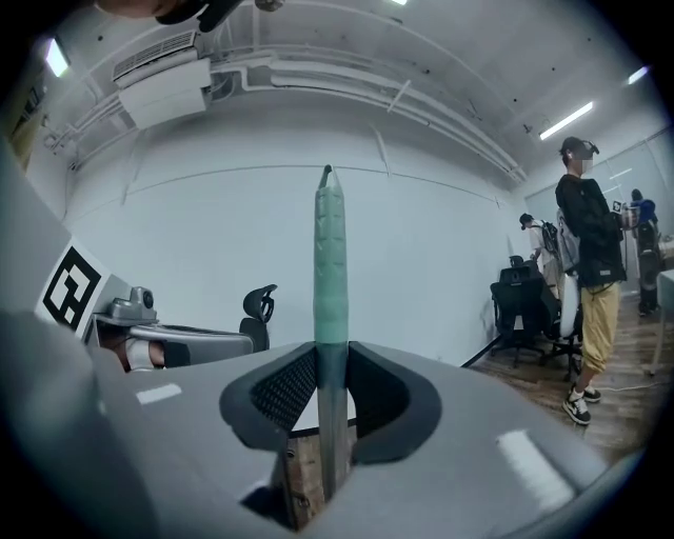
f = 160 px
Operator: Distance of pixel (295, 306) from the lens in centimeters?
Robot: 103 cm, roughly.
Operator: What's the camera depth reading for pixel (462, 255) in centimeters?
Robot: 149 cm, roughly.
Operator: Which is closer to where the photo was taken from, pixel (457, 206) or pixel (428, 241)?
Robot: It's pixel (428, 241).
